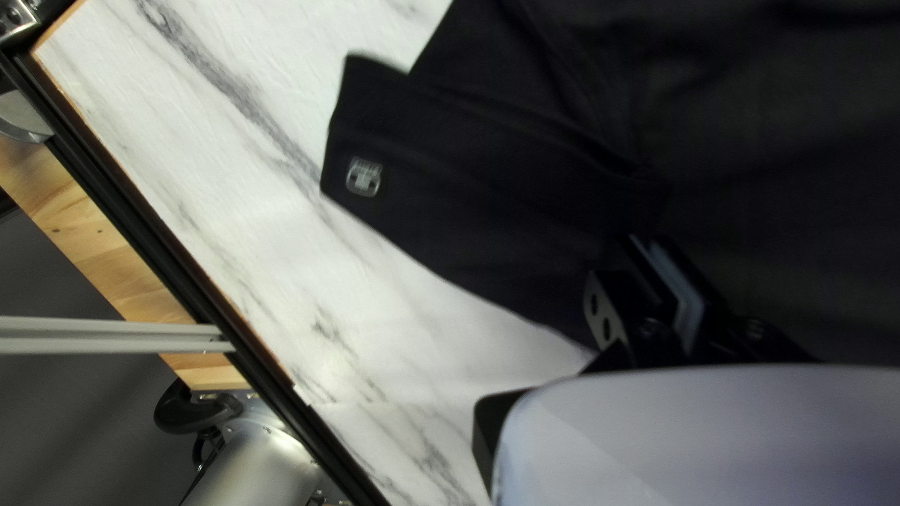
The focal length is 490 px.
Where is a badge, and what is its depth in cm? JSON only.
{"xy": [364, 177], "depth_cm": 24.4}
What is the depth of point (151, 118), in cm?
28.3
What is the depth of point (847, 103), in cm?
15.9
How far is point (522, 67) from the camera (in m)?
0.188
